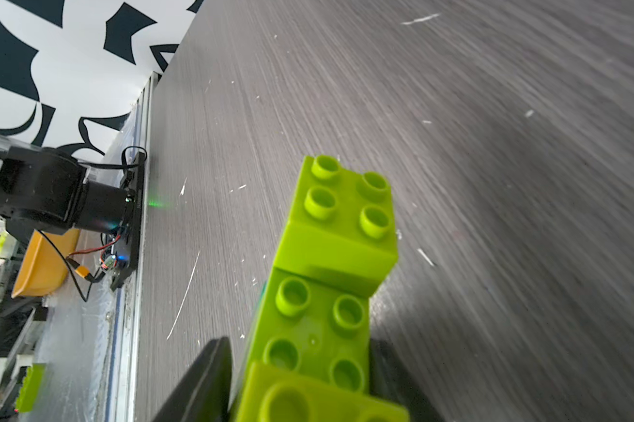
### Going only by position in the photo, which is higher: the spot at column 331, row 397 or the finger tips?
the finger tips

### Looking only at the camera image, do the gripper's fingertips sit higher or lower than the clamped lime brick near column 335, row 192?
lower

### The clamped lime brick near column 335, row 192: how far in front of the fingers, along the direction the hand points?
1.9 cm

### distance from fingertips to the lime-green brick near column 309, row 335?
1.7 cm

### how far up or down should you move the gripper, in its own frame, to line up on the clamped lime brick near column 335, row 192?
4.0 cm up

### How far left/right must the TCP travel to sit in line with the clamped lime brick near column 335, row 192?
0.8 cm to the right

